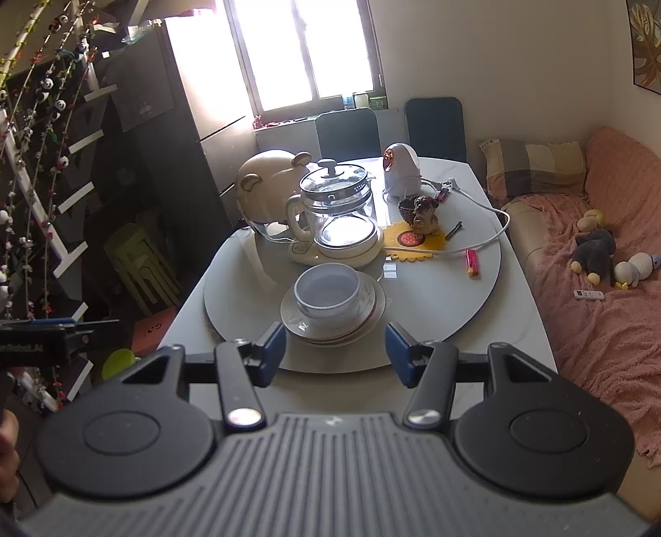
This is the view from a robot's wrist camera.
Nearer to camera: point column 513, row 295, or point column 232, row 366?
point column 232, row 366

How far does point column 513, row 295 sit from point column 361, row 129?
126.8 centimeters

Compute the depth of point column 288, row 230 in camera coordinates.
88.6 centimeters

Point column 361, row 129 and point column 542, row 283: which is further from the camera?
point column 361, row 129

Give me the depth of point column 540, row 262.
107.9 centimeters

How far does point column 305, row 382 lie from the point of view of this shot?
50.0 centimeters

